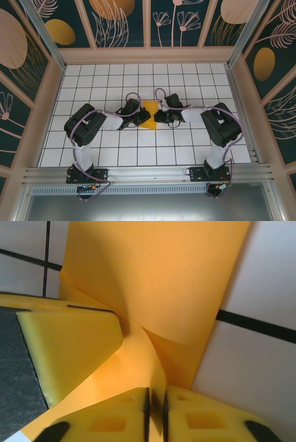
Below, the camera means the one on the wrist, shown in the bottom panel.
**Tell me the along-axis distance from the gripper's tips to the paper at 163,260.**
2.3 centimetres.

